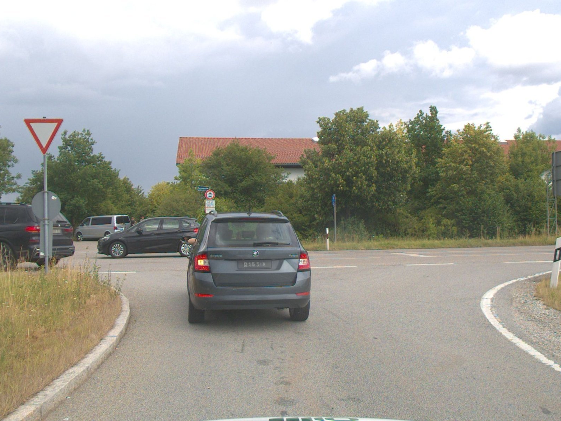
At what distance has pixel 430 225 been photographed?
36128 millimetres

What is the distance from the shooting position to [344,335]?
22.8 ft

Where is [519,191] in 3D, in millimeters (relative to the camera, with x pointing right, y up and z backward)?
(16055, 1242, -37885)

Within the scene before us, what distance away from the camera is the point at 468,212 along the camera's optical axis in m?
35.9

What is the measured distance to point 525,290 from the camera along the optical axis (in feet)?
34.9

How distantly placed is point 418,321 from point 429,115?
39.8 meters

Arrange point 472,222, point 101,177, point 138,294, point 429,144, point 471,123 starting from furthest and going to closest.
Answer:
point 101,177 > point 429,144 > point 471,123 > point 472,222 > point 138,294

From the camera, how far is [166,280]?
12.6 meters

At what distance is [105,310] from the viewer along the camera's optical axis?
757cm

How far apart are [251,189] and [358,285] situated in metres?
31.1

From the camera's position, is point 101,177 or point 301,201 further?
point 101,177

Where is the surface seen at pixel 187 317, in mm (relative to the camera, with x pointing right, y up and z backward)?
(-1197, -1317, -7330)

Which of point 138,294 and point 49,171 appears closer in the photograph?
point 138,294

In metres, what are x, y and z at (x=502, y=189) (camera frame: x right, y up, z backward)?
(15.76, 1.43, -40.00)

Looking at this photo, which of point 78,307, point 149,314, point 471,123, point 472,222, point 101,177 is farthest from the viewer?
point 101,177

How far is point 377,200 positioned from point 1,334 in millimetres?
31651

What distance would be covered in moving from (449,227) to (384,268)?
22.6m

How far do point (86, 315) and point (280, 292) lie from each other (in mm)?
2561

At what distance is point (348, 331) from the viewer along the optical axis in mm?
7126

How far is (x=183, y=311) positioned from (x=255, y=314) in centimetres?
126

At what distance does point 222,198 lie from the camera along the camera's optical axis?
134 ft

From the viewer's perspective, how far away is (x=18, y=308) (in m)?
6.52

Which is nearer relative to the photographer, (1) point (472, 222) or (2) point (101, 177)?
(1) point (472, 222)
